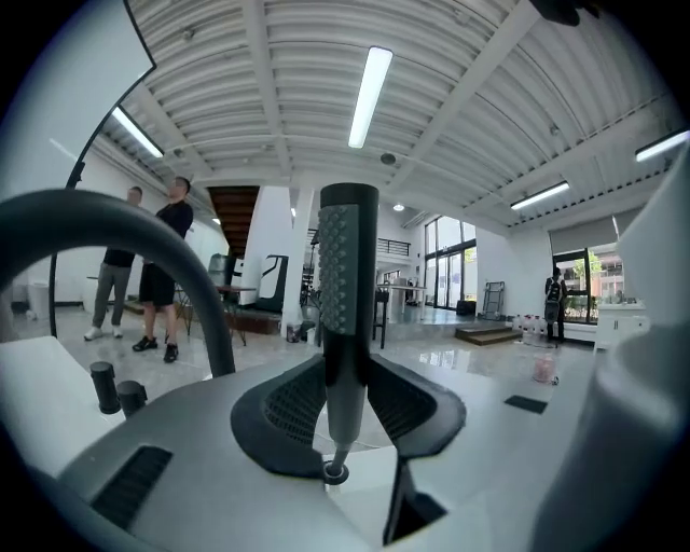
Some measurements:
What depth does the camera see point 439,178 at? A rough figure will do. Maybe 243 centimetres.
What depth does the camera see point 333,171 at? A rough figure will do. Maybe 268 centimetres.
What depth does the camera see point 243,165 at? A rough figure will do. Maybe 242 centimetres.
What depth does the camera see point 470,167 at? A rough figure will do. Maybe 196 centimetres.
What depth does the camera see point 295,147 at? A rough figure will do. Maybe 210 centimetres.
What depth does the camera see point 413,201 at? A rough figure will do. Maybe 295 centimetres.
